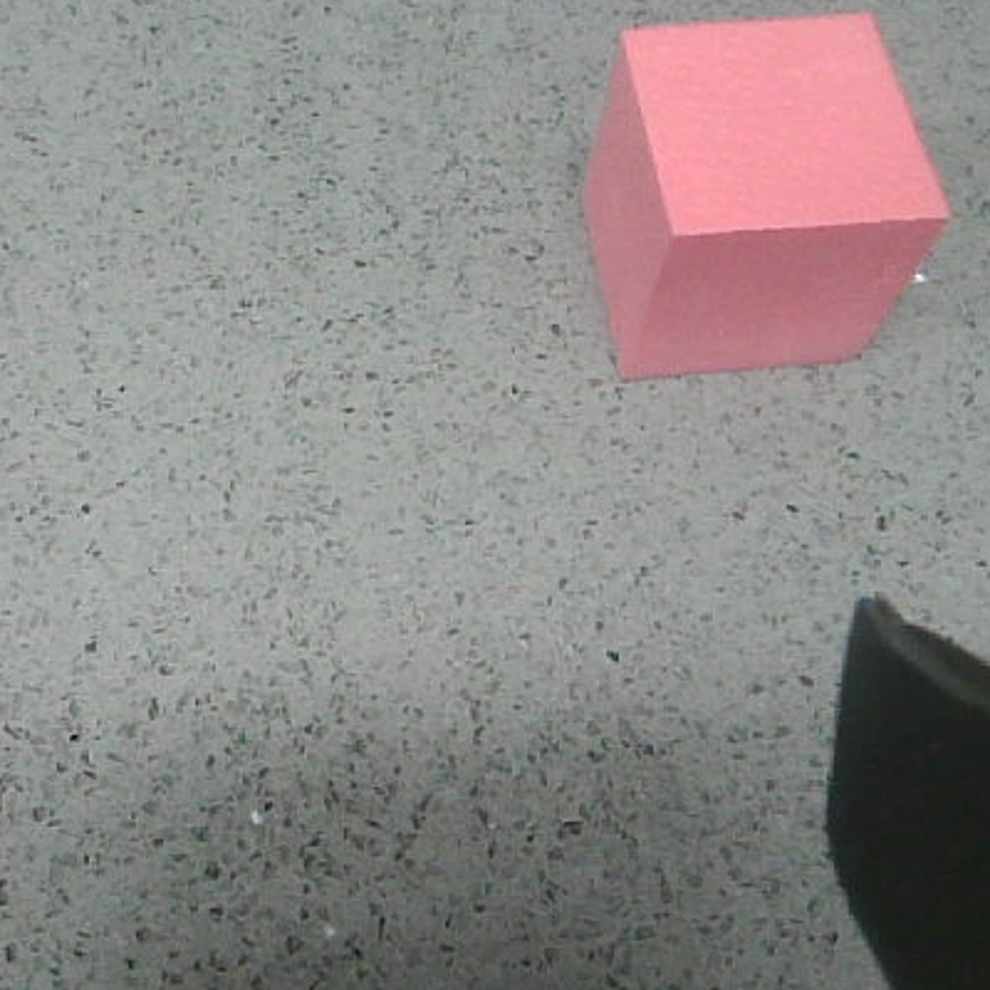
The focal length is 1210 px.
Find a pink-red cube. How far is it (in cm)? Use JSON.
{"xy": [766, 209], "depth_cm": 25.4}
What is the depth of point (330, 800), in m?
0.25
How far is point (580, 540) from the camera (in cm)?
27.8
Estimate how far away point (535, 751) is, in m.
0.26
